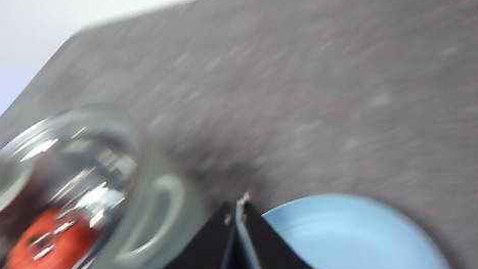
Should an alarm that triggers when the orange pumpkin is left of the gripper in the camera view stay silent? no
If the orange pumpkin were moved to the opposite side of the gripper, would it then be to the right of the gripper from the camera's view? yes
